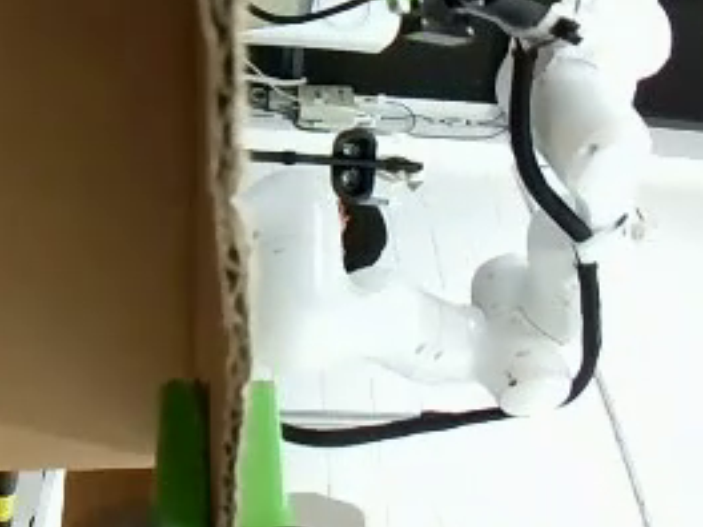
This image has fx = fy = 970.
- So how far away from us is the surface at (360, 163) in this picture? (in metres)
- 2.20 meters
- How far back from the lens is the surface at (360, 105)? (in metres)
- 5.46 meters
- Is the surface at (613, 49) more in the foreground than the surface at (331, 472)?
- Yes
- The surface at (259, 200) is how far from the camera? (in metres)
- 1.07 meters
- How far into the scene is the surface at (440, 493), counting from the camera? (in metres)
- 3.52 meters
